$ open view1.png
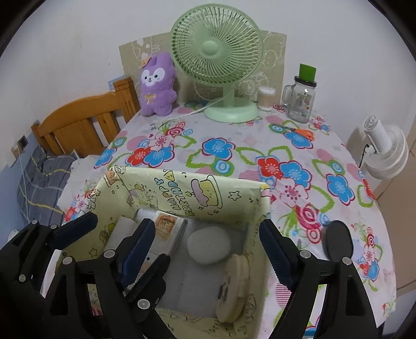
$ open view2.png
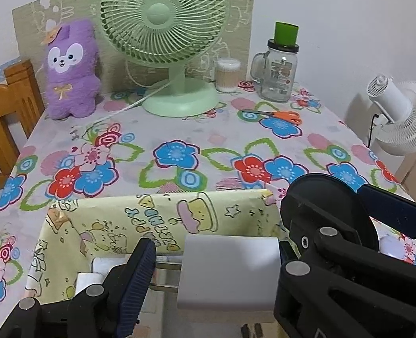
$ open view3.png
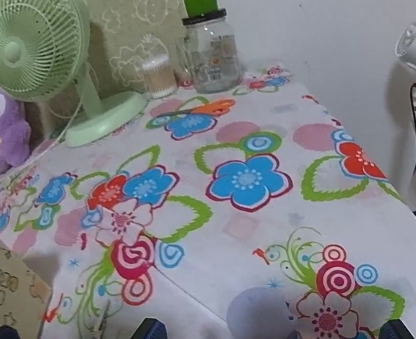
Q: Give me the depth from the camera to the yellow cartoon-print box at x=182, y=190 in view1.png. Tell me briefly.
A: It's about 18 cm away.
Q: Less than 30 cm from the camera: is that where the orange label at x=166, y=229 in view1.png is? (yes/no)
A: yes
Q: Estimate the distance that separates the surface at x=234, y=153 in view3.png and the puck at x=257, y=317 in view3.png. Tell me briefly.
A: Roughly 20 cm in a straight line.
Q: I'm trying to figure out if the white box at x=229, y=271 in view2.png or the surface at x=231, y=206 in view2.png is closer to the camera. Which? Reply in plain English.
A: The white box at x=229, y=271 in view2.png, by the look of it.
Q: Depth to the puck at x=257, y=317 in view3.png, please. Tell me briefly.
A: Depth: 16 cm.
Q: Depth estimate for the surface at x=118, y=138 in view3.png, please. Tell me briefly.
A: Depth: 46 cm.
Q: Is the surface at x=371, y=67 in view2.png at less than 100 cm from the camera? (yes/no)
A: yes
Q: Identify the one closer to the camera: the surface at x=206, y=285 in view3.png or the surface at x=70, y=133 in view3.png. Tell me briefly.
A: Pretty sure it's the surface at x=206, y=285 in view3.png.
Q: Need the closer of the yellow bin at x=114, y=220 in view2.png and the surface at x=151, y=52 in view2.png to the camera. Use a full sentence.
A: The nearer one is the yellow bin at x=114, y=220 in view2.png.
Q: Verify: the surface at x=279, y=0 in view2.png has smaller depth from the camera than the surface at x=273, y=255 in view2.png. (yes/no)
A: no
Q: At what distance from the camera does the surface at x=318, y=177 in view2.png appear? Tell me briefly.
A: The depth is 14 cm.
